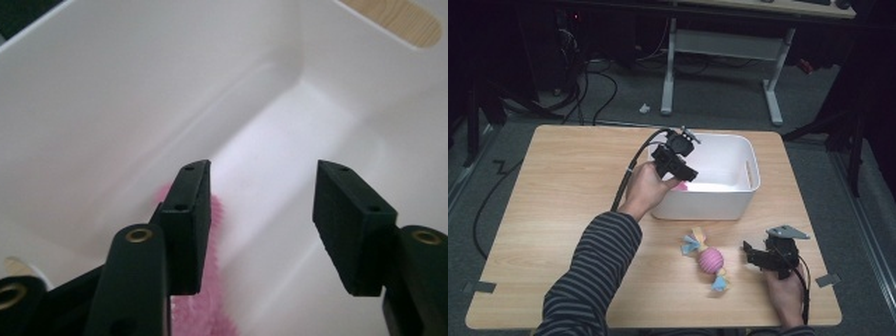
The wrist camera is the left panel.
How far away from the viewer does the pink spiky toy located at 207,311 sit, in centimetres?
~21.7 centimetres
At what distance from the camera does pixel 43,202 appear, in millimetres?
~190 millimetres
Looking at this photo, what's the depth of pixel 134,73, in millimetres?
~197 millimetres
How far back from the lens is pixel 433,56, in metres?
~0.192 metres
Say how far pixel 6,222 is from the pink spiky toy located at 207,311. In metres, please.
~0.139 metres
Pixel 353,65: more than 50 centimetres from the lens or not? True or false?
False
